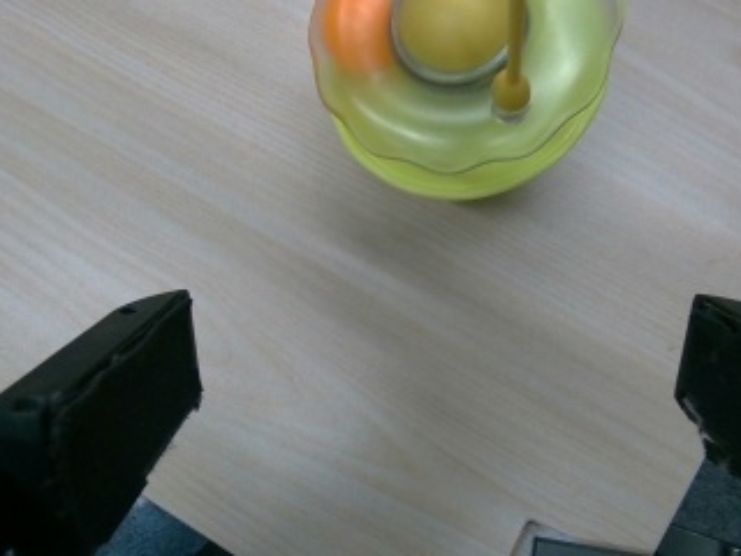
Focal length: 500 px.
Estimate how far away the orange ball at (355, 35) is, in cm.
13.8
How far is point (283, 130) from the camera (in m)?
0.194
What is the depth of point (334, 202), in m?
0.191
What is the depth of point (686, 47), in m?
0.187
